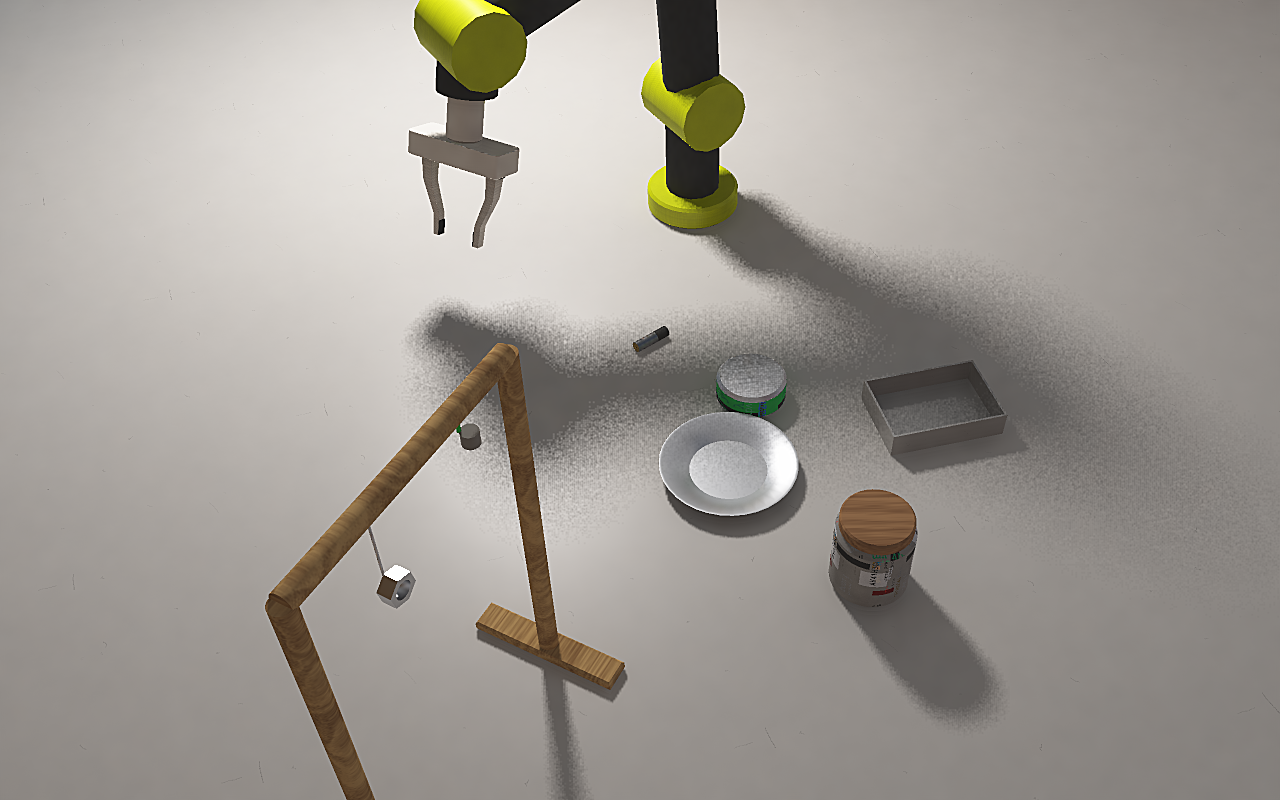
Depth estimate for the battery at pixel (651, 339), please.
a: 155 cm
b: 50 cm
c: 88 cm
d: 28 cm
a

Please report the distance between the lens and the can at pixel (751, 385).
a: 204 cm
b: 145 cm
b

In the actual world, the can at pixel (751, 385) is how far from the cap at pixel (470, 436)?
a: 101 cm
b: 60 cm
b

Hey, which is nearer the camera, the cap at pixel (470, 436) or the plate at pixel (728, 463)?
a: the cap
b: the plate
a

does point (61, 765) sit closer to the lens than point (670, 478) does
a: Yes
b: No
a

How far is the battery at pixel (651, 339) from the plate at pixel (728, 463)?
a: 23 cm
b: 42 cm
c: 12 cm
a

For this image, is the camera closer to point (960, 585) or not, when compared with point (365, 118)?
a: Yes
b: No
a

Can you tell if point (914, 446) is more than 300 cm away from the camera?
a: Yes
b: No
b

